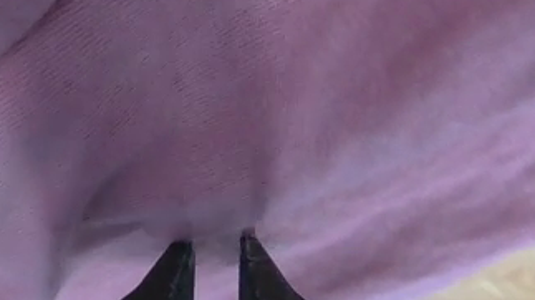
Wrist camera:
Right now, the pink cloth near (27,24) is 2.8 in from the gripper tips.
